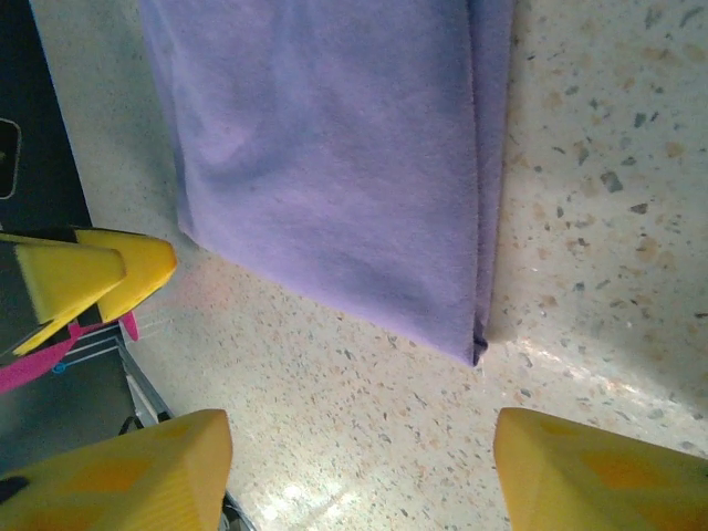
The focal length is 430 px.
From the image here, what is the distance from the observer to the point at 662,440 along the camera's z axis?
3.78 inches

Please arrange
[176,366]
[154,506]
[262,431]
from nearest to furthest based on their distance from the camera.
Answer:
[154,506] < [262,431] < [176,366]

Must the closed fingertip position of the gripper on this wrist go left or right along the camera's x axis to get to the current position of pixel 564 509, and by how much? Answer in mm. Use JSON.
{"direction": "right", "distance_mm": 30}

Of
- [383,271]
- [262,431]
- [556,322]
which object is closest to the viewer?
[556,322]

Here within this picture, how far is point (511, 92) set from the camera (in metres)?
0.099

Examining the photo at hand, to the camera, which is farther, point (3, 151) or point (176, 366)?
point (176, 366)

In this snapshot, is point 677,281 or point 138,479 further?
point 677,281

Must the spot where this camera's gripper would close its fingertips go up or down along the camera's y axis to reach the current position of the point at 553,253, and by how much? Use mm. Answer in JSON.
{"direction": "up", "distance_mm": 38}

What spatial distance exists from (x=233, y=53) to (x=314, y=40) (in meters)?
0.036

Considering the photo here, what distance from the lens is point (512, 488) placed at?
3.32 inches

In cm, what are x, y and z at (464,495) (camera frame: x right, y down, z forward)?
(3.9, 8.0, 15.3)

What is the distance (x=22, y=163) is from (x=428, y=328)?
64.4 centimetres

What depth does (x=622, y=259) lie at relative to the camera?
9.1cm

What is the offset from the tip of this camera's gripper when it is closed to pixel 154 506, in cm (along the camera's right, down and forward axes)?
(-3.0, -0.1, -3.2)

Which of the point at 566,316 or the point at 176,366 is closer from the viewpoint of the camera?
the point at 566,316

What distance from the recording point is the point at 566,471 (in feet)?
0.210

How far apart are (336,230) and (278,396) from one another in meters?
0.152

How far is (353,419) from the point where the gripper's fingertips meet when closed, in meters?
0.109

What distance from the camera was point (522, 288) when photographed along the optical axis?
112 mm

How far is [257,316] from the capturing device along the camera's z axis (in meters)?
0.246

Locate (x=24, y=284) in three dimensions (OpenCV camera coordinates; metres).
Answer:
(-0.135, 0.006, 0.175)

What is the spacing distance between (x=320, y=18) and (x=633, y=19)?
0.233ft

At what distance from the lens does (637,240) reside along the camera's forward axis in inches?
3.46

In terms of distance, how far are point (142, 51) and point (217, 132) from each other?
0.540 ft

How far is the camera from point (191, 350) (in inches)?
14.70

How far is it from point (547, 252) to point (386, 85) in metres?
0.057

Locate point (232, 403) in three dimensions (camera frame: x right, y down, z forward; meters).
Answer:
(-0.093, 0.101, 0.328)
